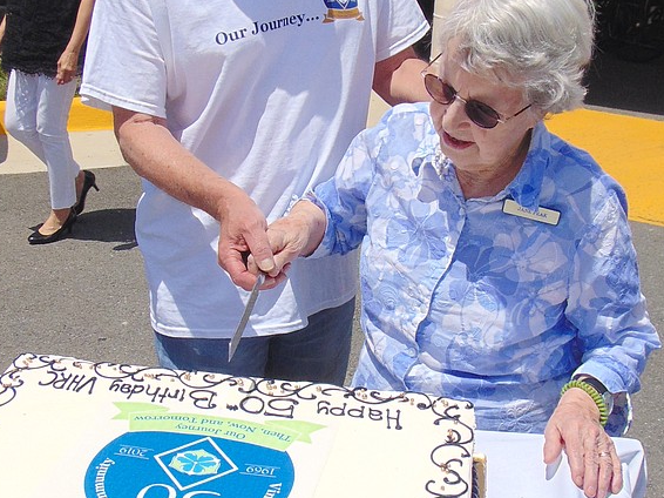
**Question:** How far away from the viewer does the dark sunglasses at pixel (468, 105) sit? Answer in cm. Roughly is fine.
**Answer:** 185 centimeters.

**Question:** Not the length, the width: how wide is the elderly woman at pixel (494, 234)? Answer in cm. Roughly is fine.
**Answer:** 46 centimeters.

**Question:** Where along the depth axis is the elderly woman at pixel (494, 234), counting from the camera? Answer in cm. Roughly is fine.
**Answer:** 189 centimeters.

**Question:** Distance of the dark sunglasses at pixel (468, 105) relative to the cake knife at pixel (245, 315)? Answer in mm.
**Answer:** 395 millimeters.

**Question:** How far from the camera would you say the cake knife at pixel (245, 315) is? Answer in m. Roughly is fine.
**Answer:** 1.80 meters.

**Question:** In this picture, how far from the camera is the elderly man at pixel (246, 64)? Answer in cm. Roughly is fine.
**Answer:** 198 centimeters.

